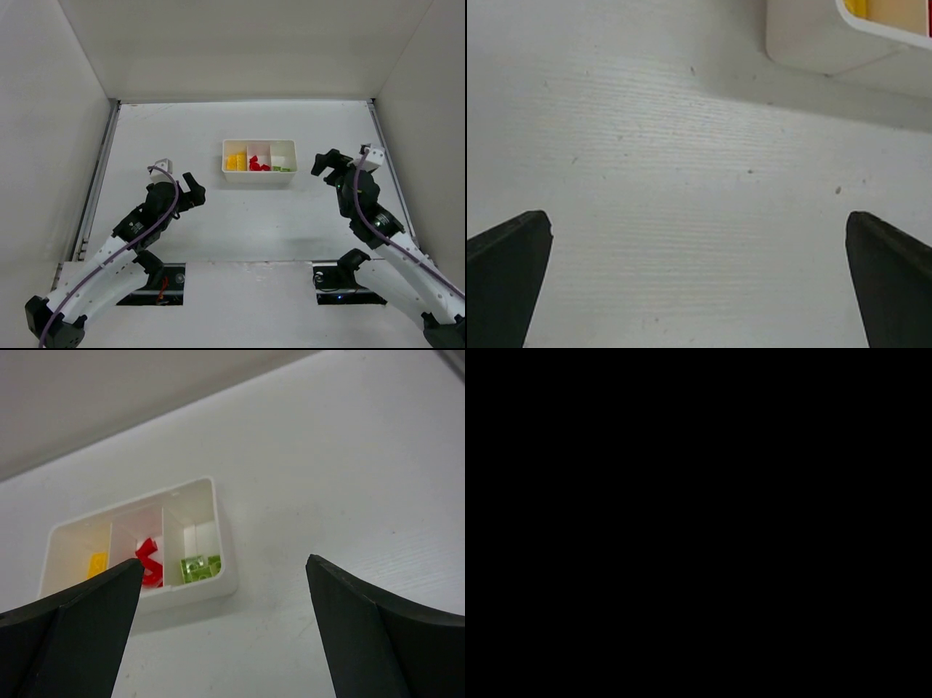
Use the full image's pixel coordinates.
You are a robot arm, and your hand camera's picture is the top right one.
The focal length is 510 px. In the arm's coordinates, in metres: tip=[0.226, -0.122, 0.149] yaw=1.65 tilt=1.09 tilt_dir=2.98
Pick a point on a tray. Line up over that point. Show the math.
Tray: at (826, 30)
Going straight down, the gripper lands at: (603, 232)
Offset right in the picture ≈ 0.099 m
Offset up in the picture ≈ 0.105 m
Picture right, in the arm's axes = (cos(yaw), sin(yaw)) = (cos(1.65), sin(1.65)) = (-0.079, 0.997)
Picture up, in the arm's axes = (-sin(yaw), cos(yaw)) = (-0.997, -0.079)
Move = offset right × picture right + offset up × picture up = 0.099 × (-0.079, 0.997) + 0.105 × (-0.997, -0.079) = (-0.113, 0.090) m
Target = tip + move = (0.226, -0.122) + (-0.113, 0.090) = (0.113, -0.032) m
Length of the move = √((-0.113)² + 0.090²) = 0.144 m
Already lined up (within 0.02 m)? 0.144 ≥ 0.02, so no
